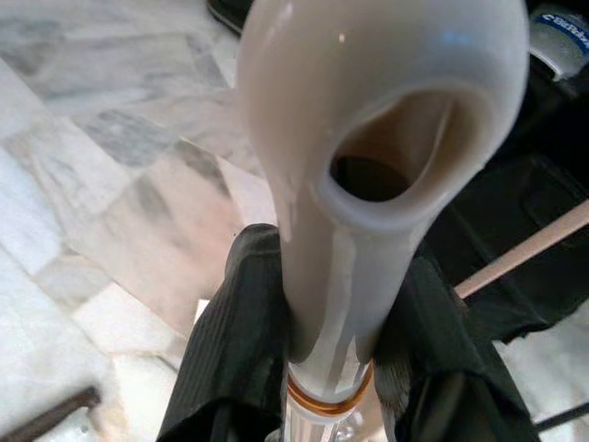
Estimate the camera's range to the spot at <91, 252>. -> 31.6 inches.
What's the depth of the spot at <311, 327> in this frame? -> 2.6 inches.
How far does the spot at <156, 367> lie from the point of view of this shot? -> 28.4 inches.
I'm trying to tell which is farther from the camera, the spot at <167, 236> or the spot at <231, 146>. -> The spot at <231, 146>.
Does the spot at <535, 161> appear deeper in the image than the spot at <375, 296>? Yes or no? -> Yes.
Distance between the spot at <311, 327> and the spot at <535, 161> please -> 47.2 inches.
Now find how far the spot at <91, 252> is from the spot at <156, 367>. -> 11.3 inches.
